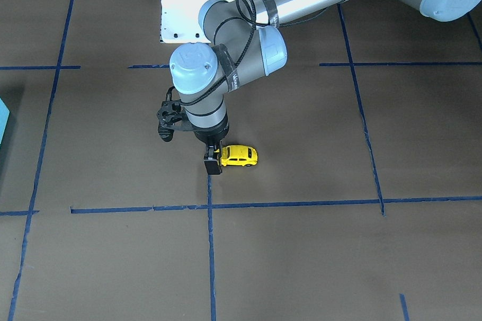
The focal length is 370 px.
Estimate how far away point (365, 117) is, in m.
0.954
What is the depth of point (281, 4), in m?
0.694
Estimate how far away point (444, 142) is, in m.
0.929
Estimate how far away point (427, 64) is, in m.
1.025
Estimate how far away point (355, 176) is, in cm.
88.2
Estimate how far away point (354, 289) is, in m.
0.776
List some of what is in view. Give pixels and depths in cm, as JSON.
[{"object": "yellow beetle toy car", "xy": [232, 155], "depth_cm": 85.2}]
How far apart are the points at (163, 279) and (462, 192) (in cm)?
72.6
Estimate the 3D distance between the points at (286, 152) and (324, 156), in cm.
9.7
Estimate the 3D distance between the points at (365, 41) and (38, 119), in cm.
91.7
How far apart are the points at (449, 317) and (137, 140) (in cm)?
79.0
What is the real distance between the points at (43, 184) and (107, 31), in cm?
46.6
